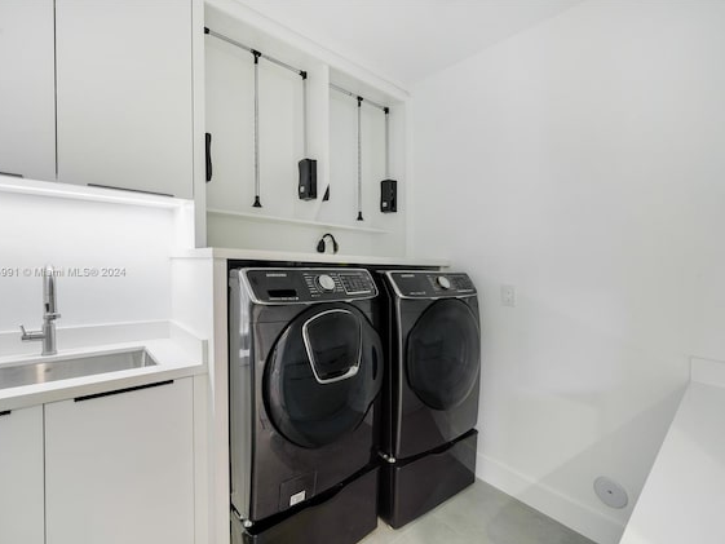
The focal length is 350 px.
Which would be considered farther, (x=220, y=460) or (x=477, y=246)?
(x=477, y=246)

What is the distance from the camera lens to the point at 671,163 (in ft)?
4.70

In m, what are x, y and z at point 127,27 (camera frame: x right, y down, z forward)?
(-0.97, -1.01, 1.47)

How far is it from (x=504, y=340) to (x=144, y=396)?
178 cm

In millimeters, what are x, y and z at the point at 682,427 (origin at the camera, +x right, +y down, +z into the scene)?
(788, 382, 827)

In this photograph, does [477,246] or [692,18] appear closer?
[692,18]

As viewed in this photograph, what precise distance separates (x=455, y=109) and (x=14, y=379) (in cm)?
269

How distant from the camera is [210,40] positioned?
1.97 m

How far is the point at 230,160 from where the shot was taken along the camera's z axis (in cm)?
209

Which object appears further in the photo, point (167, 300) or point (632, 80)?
point (167, 300)

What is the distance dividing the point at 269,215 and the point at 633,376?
211cm

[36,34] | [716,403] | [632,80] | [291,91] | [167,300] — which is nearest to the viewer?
[716,403]

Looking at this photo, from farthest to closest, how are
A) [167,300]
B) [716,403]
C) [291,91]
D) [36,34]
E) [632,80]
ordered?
[291,91] → [167,300] → [632,80] → [36,34] → [716,403]

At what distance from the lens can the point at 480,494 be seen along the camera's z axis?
196cm

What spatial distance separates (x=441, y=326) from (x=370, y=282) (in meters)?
0.48

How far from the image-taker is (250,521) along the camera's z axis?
1.29 m

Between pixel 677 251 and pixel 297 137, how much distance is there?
2.15 m

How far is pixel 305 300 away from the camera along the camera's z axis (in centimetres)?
136

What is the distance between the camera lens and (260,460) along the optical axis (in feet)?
4.16

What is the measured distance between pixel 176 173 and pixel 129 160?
0.57 ft

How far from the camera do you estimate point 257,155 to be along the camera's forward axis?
219 centimetres

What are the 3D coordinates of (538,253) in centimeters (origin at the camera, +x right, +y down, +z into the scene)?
(97, -10, 188)

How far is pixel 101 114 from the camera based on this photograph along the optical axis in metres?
1.43
